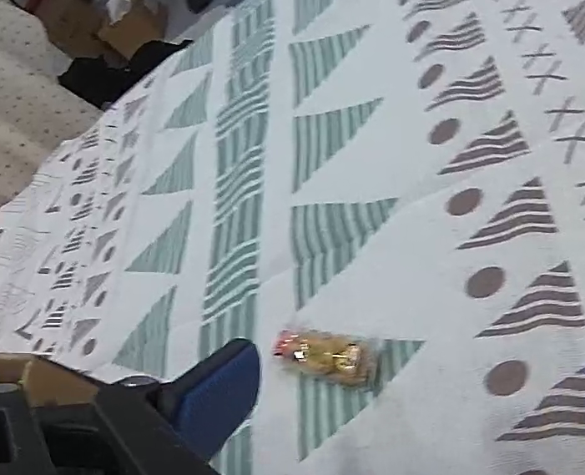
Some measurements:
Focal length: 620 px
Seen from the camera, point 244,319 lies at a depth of 35.8cm.
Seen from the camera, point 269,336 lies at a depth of 33.5cm.
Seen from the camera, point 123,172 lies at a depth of 60.9cm.
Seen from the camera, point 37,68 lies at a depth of 104.2cm.
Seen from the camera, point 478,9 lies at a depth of 34.2cm.
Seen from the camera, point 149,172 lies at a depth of 56.2cm.
